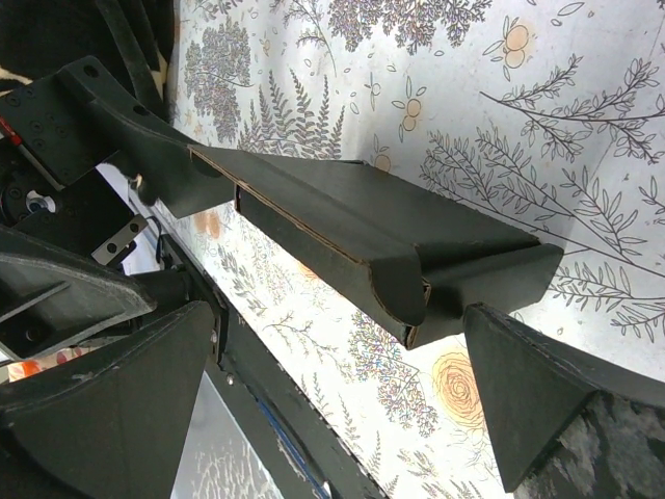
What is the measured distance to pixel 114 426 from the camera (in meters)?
0.09

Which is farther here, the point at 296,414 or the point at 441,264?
the point at 296,414

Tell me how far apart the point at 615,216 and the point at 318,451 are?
0.918 ft

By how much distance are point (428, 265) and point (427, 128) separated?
0.354 ft

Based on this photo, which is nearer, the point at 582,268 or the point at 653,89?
the point at 653,89

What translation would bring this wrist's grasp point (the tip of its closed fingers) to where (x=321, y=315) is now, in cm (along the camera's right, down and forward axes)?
(-0.9, 2.7, 17.4)

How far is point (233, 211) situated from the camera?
0.42 meters

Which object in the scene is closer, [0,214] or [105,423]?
[105,423]

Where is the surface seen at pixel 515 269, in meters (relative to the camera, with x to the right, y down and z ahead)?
(0.066, 0.007, 0.160)

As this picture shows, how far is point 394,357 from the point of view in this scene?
0.873 feet

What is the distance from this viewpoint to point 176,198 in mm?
268

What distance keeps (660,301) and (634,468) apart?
0.373 feet

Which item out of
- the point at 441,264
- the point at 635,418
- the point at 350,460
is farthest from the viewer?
the point at 350,460

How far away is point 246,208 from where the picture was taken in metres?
0.22

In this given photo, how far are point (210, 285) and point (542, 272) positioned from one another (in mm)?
386

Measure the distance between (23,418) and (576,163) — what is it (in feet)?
0.60

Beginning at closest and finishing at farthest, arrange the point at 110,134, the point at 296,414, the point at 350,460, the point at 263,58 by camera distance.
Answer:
the point at 110,134
the point at 350,460
the point at 263,58
the point at 296,414

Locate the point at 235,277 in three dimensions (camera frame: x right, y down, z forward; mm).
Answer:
(-94, 27, 438)

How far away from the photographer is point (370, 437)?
0.961ft

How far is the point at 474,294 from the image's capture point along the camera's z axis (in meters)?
0.15

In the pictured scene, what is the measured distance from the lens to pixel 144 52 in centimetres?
47.7

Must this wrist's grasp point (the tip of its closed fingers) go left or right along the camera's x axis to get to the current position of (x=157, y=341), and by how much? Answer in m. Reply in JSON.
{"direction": "left", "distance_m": 0.043}

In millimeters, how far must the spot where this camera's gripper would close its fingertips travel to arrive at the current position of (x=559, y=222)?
98

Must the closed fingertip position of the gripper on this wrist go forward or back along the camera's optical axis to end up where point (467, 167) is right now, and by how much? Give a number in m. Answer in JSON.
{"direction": "forward", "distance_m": 0.060}

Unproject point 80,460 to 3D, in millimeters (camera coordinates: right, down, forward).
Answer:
(-43, 36, 76)

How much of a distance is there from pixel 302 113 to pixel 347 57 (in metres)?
0.06

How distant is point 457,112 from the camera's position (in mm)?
210
